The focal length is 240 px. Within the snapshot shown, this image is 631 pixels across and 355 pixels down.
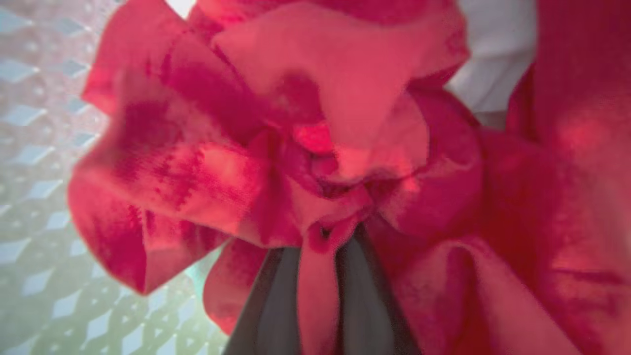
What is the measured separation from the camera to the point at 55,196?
0.562 ft

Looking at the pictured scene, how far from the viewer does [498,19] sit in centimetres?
10.7

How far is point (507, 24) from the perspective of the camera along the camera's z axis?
0.350 ft

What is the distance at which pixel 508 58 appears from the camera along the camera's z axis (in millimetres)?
113

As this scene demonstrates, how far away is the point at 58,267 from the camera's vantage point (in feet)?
0.657

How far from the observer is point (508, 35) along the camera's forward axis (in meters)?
0.109

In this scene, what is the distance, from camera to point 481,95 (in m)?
0.122

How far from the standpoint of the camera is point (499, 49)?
0.112m

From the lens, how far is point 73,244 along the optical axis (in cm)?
19.2
